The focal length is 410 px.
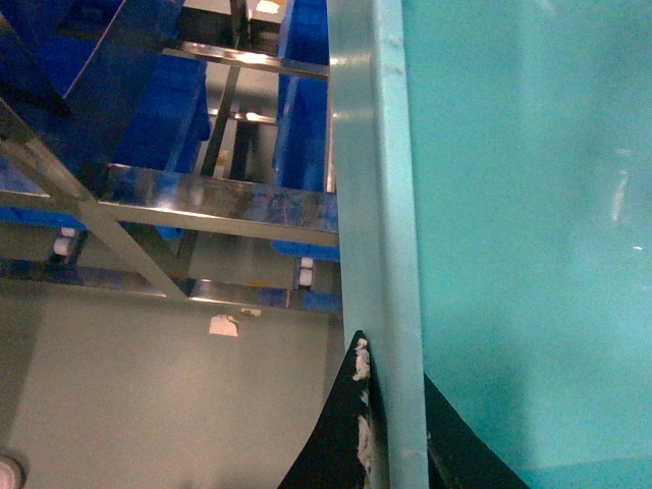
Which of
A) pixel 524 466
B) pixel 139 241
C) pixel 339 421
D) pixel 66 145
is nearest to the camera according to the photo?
pixel 339 421

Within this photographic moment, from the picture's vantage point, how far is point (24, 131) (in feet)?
0.791

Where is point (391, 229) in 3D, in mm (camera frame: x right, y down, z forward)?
(8, -3, 60)

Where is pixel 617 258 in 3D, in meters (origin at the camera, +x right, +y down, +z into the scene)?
(0.120, 0.003, 0.172)

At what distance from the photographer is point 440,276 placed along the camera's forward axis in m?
0.158

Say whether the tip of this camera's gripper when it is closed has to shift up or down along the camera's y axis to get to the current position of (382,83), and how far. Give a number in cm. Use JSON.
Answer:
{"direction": "up", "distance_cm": 4.7}

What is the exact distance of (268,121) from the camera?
3.144 ft

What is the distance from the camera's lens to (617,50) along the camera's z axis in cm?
17.9

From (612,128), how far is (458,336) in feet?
0.371

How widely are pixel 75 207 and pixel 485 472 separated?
37.6 centimetres

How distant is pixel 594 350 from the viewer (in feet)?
0.542

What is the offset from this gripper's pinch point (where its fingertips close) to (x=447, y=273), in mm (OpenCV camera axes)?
(35, -14, 58)

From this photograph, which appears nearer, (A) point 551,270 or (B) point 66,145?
(A) point 551,270

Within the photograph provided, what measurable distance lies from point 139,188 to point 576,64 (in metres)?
0.312

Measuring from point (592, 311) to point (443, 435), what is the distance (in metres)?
0.134

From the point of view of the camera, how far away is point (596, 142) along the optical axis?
0.568 ft

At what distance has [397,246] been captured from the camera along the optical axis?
0.201 ft

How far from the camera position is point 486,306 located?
16.0 centimetres

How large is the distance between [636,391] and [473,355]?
0.073 m

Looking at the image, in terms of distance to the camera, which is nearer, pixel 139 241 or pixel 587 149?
pixel 587 149

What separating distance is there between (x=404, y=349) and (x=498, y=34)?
158mm

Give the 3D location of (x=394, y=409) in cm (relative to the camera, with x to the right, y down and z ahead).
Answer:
(1.0, 2.6, 6.8)

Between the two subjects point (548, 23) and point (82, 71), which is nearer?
point (548, 23)

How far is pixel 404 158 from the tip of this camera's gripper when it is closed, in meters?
0.055

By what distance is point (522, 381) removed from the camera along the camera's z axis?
0.519 ft

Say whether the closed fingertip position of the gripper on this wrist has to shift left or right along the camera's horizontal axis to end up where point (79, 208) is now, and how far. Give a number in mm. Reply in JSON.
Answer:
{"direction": "left", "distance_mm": 221}

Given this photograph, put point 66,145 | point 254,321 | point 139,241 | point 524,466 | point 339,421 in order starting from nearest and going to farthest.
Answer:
point 339,421 → point 524,466 → point 66,145 → point 139,241 → point 254,321
